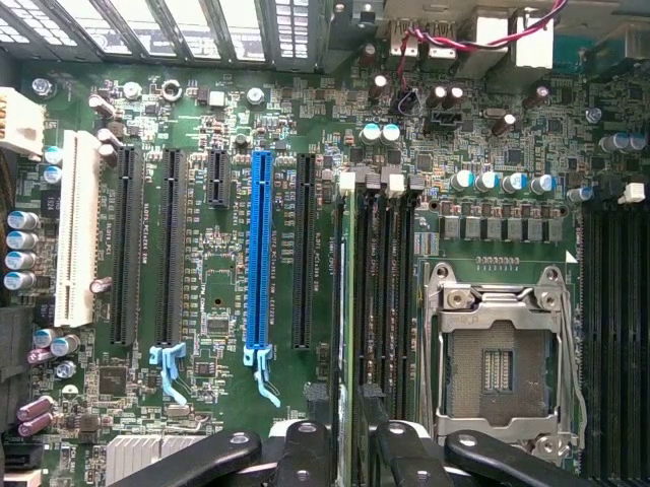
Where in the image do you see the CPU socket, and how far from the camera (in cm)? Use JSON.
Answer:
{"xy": [503, 355], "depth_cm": 19.3}

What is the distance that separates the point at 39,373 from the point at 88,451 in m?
0.04

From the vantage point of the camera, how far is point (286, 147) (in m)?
0.19

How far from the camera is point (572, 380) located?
19.4 cm

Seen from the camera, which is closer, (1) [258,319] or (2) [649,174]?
(1) [258,319]

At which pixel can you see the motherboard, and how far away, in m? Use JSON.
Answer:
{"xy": [212, 407], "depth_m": 0.187}

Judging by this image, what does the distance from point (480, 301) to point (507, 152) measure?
0.08 metres

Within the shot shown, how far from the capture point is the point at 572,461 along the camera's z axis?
0.640 feet

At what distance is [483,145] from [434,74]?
0.142ft

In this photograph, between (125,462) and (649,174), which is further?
(649,174)

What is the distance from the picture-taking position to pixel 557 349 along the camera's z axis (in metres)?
0.20

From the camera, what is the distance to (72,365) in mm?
182

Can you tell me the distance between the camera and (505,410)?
0.628 ft

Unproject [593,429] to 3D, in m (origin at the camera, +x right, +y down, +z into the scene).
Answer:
(0.132, 0.089, 0.194)

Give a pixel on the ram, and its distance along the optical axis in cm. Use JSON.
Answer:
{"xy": [349, 305], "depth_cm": 17.9}

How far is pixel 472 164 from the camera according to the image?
0.20 m

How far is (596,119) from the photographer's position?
203mm

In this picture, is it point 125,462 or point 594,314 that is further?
point 594,314

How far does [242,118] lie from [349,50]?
0.205ft

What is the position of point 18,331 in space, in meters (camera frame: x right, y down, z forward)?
(-0.132, 0.036, 0.171)
